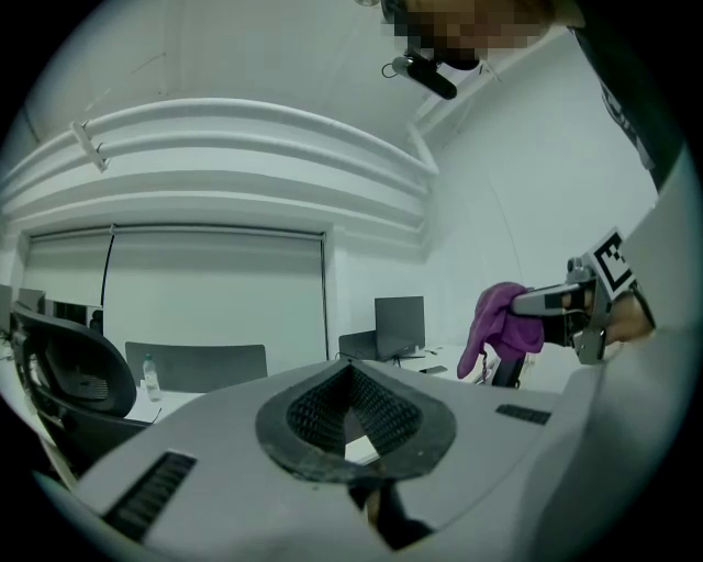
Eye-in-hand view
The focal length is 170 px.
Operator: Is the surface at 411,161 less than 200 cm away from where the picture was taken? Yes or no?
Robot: yes
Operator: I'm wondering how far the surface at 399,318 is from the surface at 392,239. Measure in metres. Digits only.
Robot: 0.783
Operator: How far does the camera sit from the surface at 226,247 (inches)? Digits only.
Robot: 39.1
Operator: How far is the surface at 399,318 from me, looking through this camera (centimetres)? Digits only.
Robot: 103.9
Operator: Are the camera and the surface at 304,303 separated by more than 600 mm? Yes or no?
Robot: yes
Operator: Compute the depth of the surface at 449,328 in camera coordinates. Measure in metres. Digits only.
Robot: 1.385
